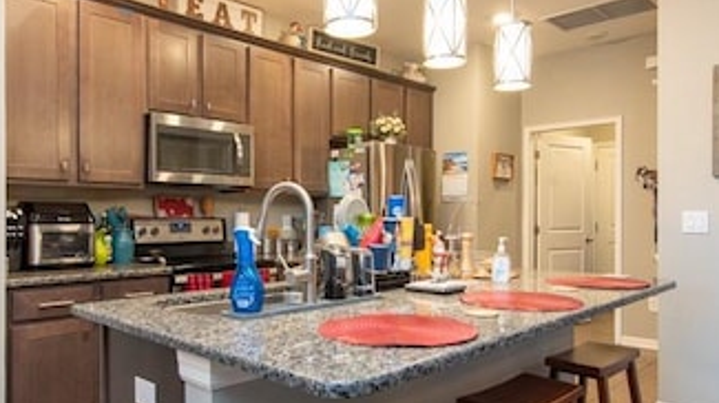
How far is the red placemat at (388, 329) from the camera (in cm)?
140.2
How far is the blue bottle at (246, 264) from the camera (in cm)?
160.1
